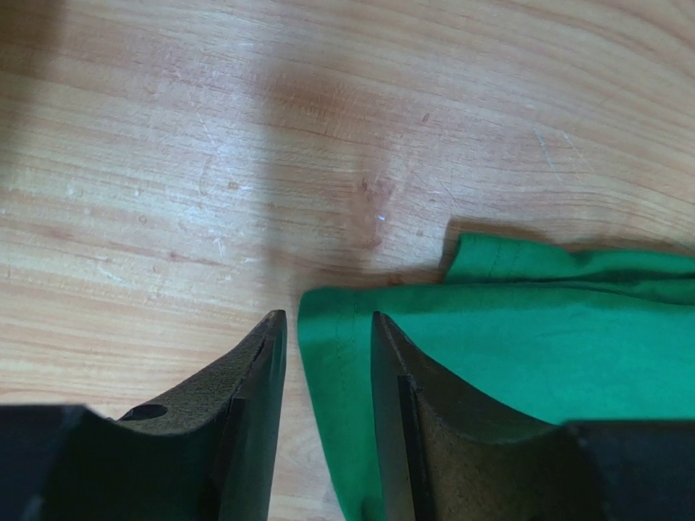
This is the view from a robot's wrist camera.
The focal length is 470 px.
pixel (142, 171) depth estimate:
14 cm
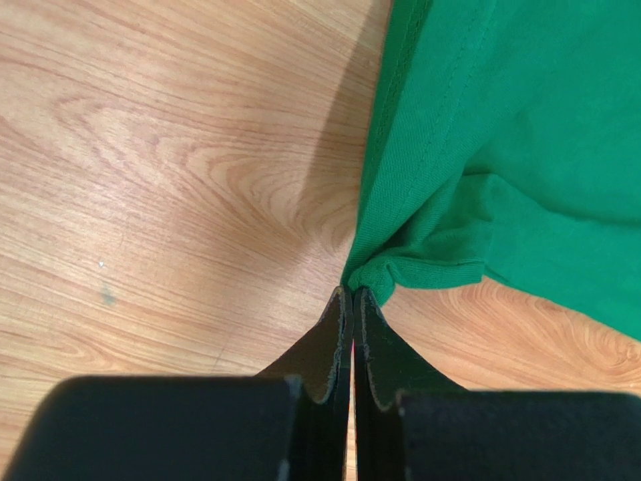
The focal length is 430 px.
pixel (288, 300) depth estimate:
19 cm
